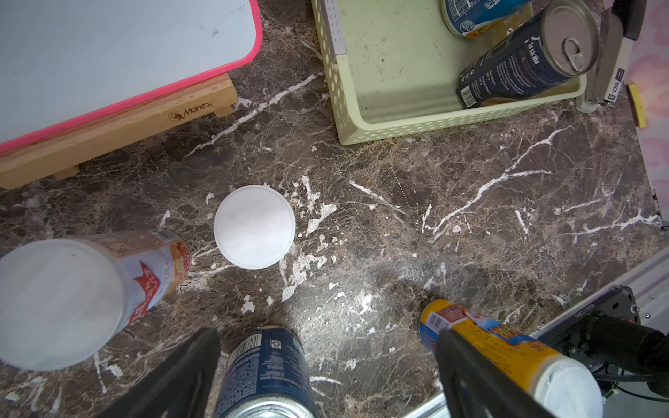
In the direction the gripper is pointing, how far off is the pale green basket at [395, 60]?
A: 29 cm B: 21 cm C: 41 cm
A: 29 cm
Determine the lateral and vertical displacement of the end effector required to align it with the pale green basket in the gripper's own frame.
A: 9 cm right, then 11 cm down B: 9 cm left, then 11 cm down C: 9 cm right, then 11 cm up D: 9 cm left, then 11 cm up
C: 9 cm right, then 11 cm up
